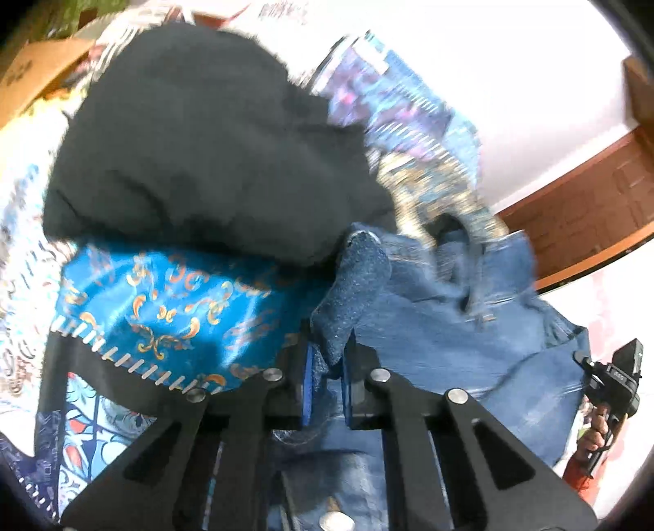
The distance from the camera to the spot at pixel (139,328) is 12.5 centimeters.
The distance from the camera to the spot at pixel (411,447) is 4.6 centimeters.
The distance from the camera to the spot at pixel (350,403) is 6.8 centimeters.
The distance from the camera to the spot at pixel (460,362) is 18.9 centimeters.
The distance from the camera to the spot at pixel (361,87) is 30.7 centimeters.
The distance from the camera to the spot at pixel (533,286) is 26.1 centimeters.
